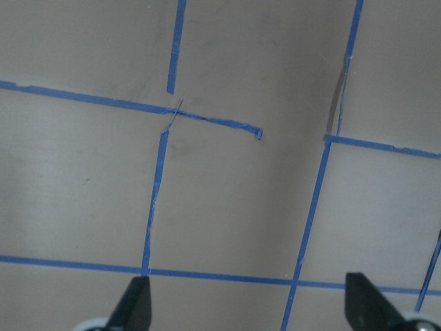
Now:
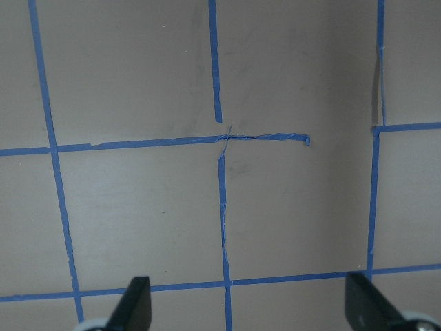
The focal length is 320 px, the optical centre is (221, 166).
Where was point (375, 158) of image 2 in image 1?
[322, 167]
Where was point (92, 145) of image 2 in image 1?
[17, 85]
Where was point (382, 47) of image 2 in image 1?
[350, 57]
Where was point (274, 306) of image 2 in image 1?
[190, 304]
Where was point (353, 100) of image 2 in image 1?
[312, 103]
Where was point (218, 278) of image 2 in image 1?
[135, 263]
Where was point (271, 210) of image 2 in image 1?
[207, 200]
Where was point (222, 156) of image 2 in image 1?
[166, 131]
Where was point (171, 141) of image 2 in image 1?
[112, 101]
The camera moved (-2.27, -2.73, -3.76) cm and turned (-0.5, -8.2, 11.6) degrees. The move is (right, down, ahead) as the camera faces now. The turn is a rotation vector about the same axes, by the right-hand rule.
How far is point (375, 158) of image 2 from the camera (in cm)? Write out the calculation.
Match in image 1: (322, 167)
Lens distortion: small
Corrected for the turn = (322, 167) rotated by (0.5, 8.2, -11.6) degrees = (373, 138)
Shift in y = 138 - 158 = -20 px
Pixels from centre = 138 - 166 = -28 px
Depth = (focal length * move down - pixels from centre * move ahead) / shift = (320 * (-2.73) - (-28) * (-3.76)) / (-20) = (-873.6 - 105.28) / (-20) = -978.88 / (-20) = 48.9 cm
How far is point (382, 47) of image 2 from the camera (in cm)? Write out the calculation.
Match in image 1: (350, 57)
Lens distortion: small
Corrected for the turn = (350, 57) rotated by (0.5, 8.2, -11.6) degrees = (380, 16)
Shift in y = 16 - 47 = -31 px
Pixels from centre = 16 - 166 = -150 px
Depth = (focal length * move down - pixels from centre * move ahead) / shift = (320 * (-2.73) - (-150) * (-3.76)) / (-31) = (-873.6 - 564) / (-31) = -1437.6 / (-31) = 46.4 cm
